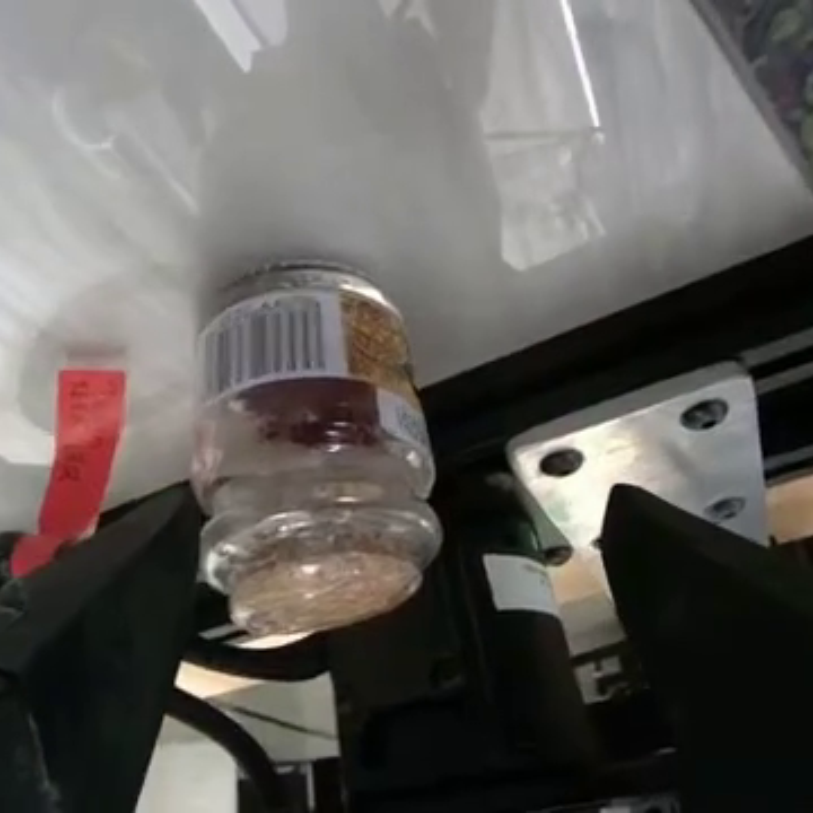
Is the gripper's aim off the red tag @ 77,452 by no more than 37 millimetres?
No
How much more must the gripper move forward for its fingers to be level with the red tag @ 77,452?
Roughly 2.0 inches.
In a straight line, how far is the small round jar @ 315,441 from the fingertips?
roughly 0.8 inches
